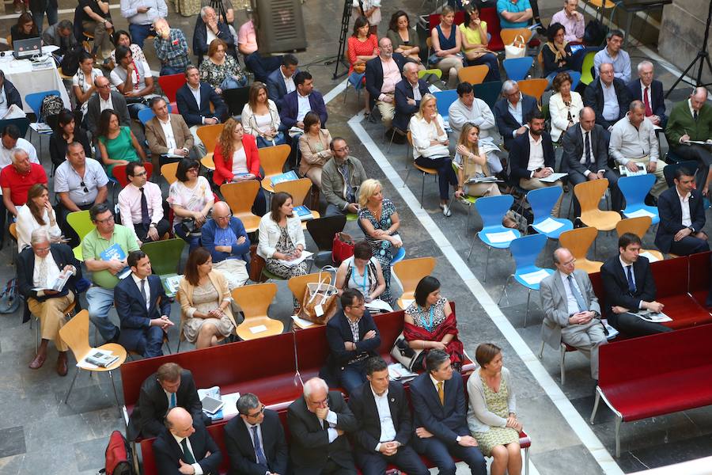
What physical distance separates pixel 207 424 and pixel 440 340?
1.97m

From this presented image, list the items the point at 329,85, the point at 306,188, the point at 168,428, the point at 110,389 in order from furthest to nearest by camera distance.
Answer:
the point at 329,85, the point at 306,188, the point at 110,389, the point at 168,428

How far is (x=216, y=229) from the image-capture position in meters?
8.69

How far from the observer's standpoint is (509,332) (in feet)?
28.3

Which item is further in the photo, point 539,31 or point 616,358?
point 539,31

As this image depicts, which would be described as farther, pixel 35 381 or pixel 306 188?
pixel 306 188

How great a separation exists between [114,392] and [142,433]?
1.25 meters

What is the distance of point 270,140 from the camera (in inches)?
428

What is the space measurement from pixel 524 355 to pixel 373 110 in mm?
5365

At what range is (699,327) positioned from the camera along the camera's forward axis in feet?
24.9

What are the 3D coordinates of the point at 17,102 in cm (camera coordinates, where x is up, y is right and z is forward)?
(166, -416, 1141)

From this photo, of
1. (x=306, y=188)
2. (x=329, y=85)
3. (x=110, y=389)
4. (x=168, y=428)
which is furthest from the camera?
(x=329, y=85)

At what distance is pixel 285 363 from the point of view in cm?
759

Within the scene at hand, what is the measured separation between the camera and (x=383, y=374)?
21.5 feet

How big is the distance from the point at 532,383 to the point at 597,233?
9.07ft

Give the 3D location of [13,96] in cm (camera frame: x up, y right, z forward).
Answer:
(172, -419, 1135)

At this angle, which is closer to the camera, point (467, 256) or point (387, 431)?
point (387, 431)

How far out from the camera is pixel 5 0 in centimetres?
1648

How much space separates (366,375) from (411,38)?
7.38 meters

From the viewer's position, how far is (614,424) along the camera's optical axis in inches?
296

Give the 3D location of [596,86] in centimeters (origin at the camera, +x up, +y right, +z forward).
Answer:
(185, 295, 1140)

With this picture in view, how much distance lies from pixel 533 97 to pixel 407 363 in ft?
15.9

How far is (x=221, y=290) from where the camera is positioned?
7.95m
